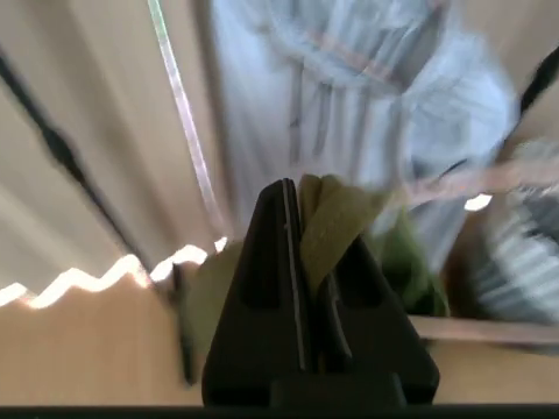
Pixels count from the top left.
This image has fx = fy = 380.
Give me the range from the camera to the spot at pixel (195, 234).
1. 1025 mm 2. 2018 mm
1
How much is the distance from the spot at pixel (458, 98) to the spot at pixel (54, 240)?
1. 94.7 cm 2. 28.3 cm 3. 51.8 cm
1
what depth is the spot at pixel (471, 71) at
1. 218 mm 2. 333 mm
2
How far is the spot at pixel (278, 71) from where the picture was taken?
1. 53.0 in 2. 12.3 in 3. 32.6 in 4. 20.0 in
4
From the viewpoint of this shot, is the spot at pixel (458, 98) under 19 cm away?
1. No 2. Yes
1
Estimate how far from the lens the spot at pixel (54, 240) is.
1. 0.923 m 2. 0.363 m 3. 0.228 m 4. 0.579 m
1
